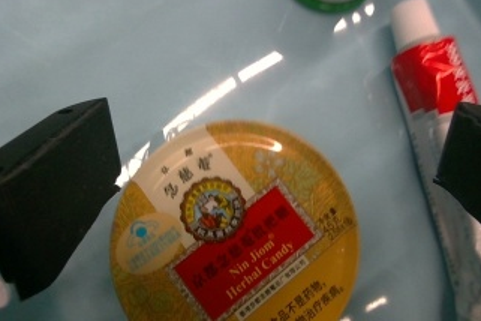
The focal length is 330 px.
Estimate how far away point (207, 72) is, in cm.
12.1
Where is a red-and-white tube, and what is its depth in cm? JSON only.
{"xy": [436, 102], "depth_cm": 10.7}
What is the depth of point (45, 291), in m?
0.10
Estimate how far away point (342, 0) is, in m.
0.12
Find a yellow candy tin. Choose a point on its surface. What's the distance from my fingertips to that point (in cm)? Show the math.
Where the fingertips would meet: pixel (270, 126), depth ≈ 10.8 cm
Yellow candy tin: pixel (234, 224), depth ≈ 9.1 cm
Ahead = object depth - fingertip depth = 9.1 - 10.8 = -1.7 cm
Right of the fingertips ≈ -1.1 cm
Down from the fingertips ≈ 2.8 cm
Distance = √(ahead² + right² + down²) = √((-1.7)² + (-1.1)² + 2.8²) = 3.5 cm
